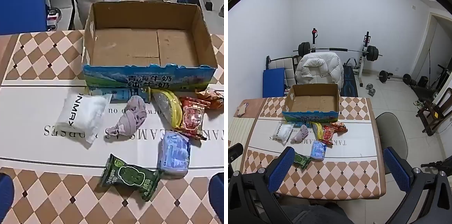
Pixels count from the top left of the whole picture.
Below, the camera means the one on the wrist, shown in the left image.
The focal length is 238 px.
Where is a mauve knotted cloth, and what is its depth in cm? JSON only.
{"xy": [130, 120], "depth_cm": 53.7}
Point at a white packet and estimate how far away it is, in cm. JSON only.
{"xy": [84, 114], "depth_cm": 53.3}
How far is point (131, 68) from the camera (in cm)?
52.7
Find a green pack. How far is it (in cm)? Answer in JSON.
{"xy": [130, 182], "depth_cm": 46.5}
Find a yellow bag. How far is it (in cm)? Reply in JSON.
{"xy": [170, 107], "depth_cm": 54.6}
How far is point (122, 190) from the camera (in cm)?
49.3
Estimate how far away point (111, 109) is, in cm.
59.2
